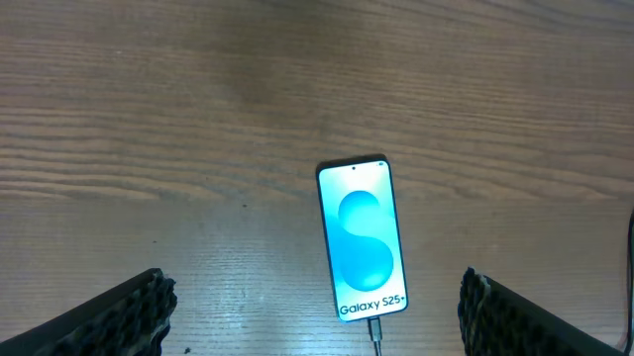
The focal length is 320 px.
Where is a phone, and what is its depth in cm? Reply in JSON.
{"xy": [360, 219], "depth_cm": 31.9}
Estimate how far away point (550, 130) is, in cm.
36.2
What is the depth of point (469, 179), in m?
0.347
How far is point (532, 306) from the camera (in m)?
0.074
